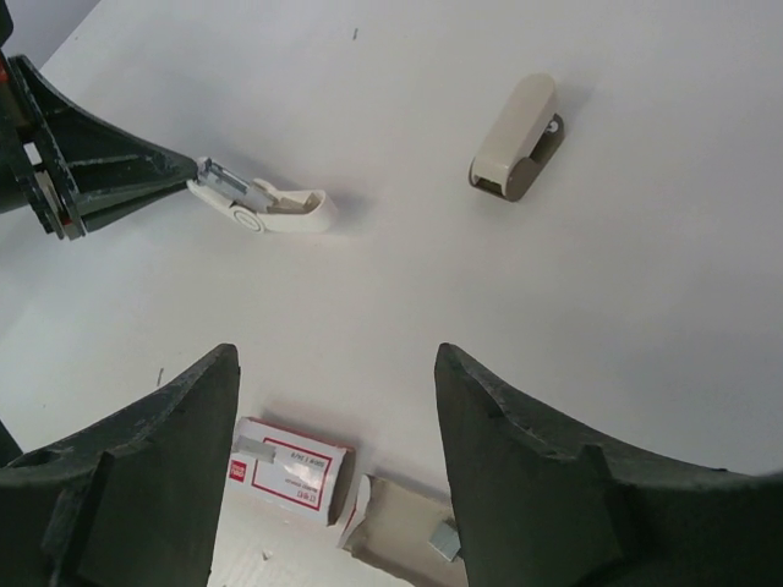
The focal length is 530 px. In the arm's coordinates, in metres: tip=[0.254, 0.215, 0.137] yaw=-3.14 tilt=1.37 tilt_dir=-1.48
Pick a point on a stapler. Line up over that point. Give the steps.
Stapler: pixel (527, 131)
Going straight down, the gripper lands at: (447, 438)
Gap right in the picture ≈ 0.065 m
Gap up in the picture ≈ 0.149 m
Picture right, in the arm's axes = (cos(yaw), sin(yaw)) = (cos(-3.14), sin(-3.14)) = (-1.000, -0.002)
Picture up, in the arm's axes = (-sin(yaw), cos(yaw)) = (0.002, -1.000)
Move = gap right × picture right + gap up × picture up = 0.065 × (-1.000, -0.002) + 0.149 × (0.002, -1.000) = (-0.065, -0.149) m
Goal = tip + move = (0.254, 0.215) + (-0.065, -0.149) = (0.189, 0.066) m
Distance to move = √((-0.065)² + (-0.149)²) = 0.163 m
Lined up already (within 0.02 m)? 0.163 ≥ 0.02, so no
